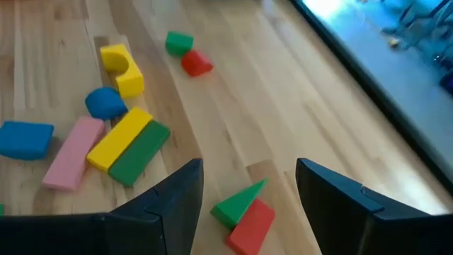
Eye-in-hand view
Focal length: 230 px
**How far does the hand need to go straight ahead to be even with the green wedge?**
0.086 m.

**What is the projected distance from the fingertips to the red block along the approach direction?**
0.081 m.

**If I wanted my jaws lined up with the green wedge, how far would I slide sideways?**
Left 0.002 m.

